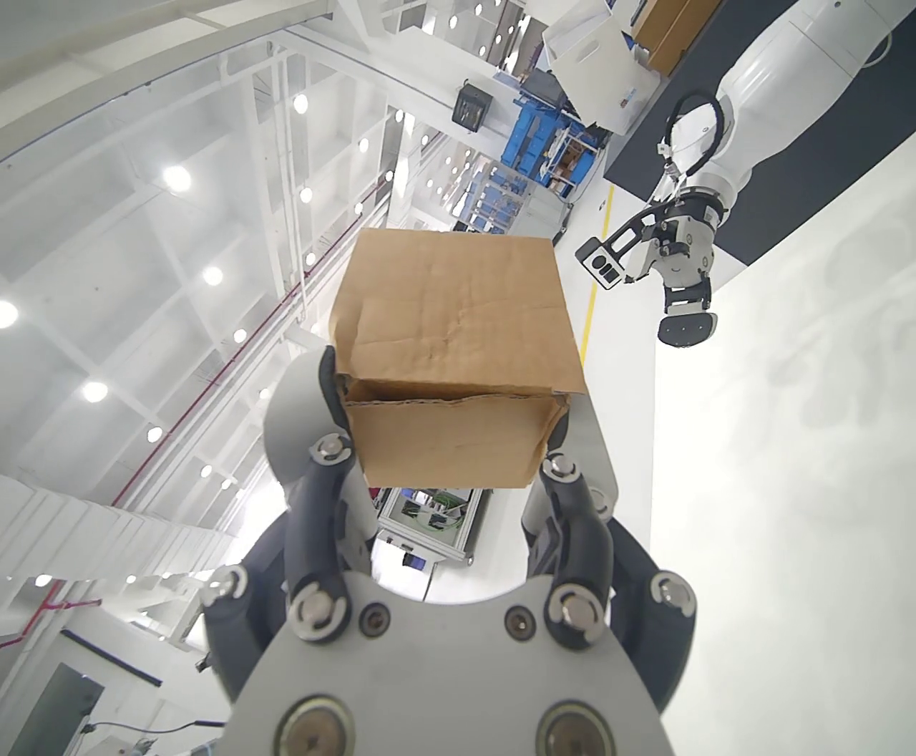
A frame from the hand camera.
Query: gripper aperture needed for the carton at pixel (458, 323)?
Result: Probably around 7.3 centimeters.
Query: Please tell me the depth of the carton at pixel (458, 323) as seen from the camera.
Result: Its depth is about 10.8 centimeters.
